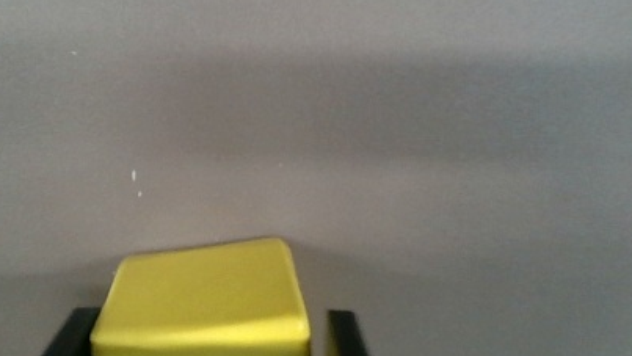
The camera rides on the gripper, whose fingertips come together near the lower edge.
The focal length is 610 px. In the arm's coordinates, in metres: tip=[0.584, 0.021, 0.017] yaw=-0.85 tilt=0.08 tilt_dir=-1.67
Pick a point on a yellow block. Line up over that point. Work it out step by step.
Yellow block: at (204, 345)
Where the gripper would land: (218, 342)
Gap right in the picture ≈ -0.004 m
Gap up in the picture ≈ 0.013 m
Picture right, in the arm's axes = (cos(yaw), sin(yaw)) = (cos(-0.85), sin(-0.85)) = (0.660, -0.751)
Picture up, in the arm's axes = (-sin(yaw), cos(yaw)) = (0.751, 0.660)
Move = gap right * picture right + gap up * picture up = -0.004 * (0.660, -0.751) + 0.013 * (0.751, 0.660) = (0.007, 0.012) m
Target = tip + move = (0.584, 0.021) + (0.007, 0.012) = (0.591, 0.033) m
Distance to move = sqrt(0.007^2 + 0.012^2) = 0.014 m
Lined up to begin with (within 0.02 m)? 0.014 < 0.02, so yes
